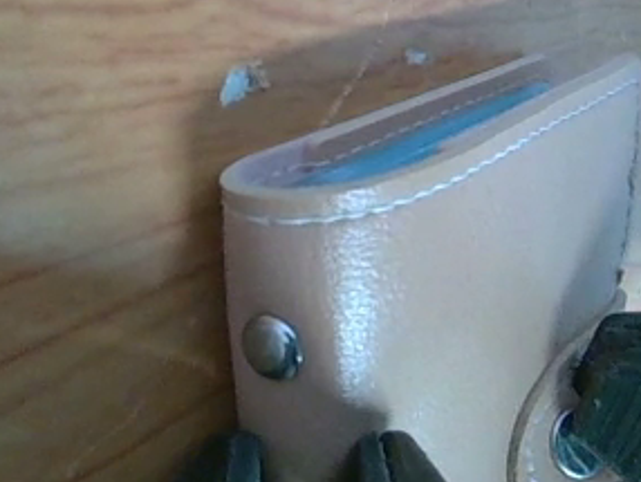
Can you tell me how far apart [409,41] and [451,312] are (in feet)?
0.114

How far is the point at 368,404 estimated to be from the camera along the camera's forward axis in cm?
8.9

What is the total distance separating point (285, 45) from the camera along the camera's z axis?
9.1cm

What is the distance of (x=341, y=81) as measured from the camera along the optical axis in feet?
0.327

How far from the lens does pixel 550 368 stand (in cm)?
12.1

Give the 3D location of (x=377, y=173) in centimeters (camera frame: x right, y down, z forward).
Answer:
(0.5, -0.7, 8.4)

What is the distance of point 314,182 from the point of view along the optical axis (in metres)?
0.082

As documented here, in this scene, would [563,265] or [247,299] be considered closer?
[247,299]

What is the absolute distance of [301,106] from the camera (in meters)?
0.096

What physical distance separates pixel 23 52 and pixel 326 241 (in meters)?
0.031

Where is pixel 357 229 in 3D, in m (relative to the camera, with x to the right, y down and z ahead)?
(0.003, -0.001, 0.081)

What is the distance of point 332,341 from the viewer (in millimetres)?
84

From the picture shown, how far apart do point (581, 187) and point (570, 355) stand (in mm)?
24

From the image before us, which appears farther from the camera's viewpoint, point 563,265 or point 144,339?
point 563,265

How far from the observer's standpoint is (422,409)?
0.318 feet

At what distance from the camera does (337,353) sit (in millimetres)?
85

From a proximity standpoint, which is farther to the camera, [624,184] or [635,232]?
[635,232]

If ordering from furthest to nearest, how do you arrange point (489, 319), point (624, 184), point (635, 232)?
1. point (635, 232)
2. point (624, 184)
3. point (489, 319)

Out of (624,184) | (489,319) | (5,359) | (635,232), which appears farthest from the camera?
(635,232)

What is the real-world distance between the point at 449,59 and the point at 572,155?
2.0 cm

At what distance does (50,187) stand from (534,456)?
78 millimetres

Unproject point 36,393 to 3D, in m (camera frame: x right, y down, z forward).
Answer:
(-0.025, 0.013, 0.077)
